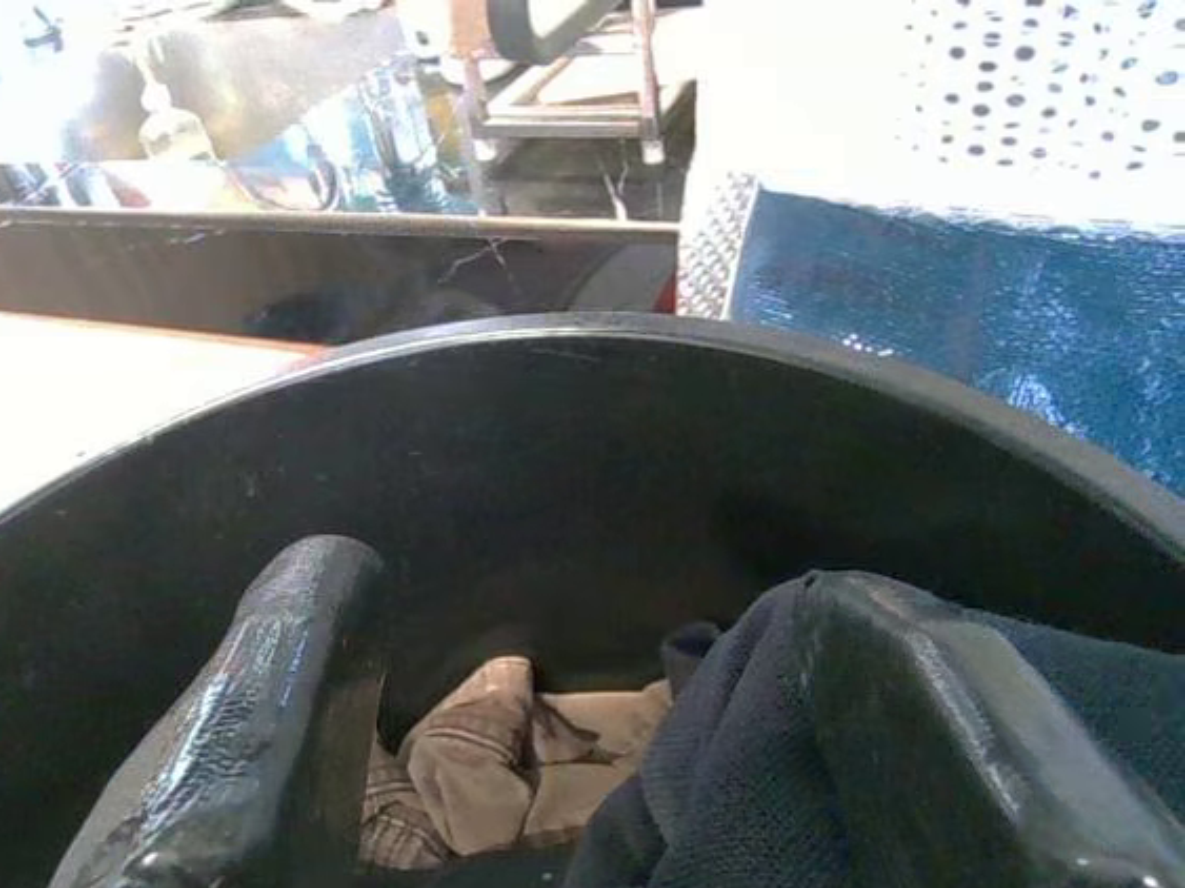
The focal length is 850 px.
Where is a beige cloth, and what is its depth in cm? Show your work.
Position in the image: (508, 767)
Edges: (492, 659), (528, 842)
Span in pixels = sqrt((528 - 492)^2 + (842 - 659)^2) = 187 px
Actual span: about 6.3 cm
Depth = focal length * actual span / span in pixels = 850 * 6.3 / 187 = 28.6 cm
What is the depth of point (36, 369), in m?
0.815
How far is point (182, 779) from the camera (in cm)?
6.0
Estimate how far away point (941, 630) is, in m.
0.076
